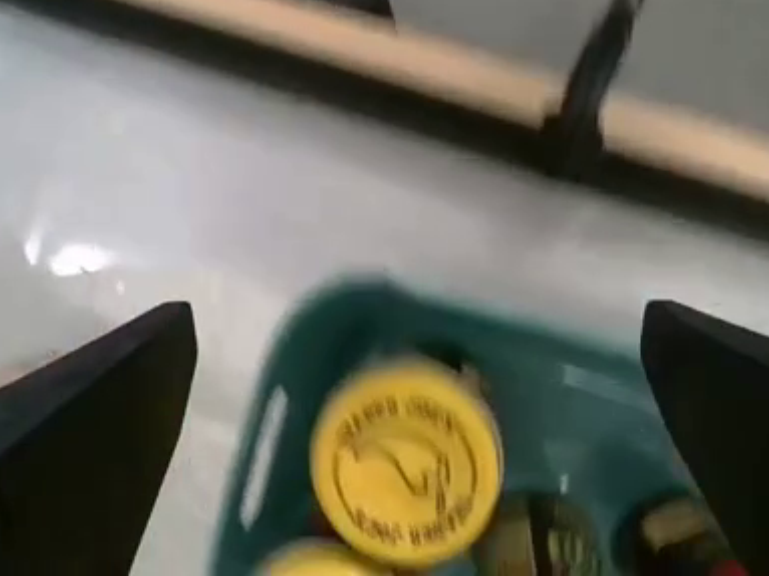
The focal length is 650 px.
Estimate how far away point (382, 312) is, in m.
0.27
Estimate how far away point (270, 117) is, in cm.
30.5
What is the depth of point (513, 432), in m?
0.27
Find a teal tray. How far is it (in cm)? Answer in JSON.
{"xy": [585, 438], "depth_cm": 26.4}
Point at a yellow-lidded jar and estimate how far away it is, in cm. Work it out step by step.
Pixel: (406, 448)
Edge pixels: (316, 487), (499, 441)
Span in the image = √((499 − 316)² + (487 − 441)²) = 189 px
Physical span ≈ 4.9 cm
Distance from the camera = focal length × physical span / span in the image = 650 × 4.9 / 189 = 16.9 cm
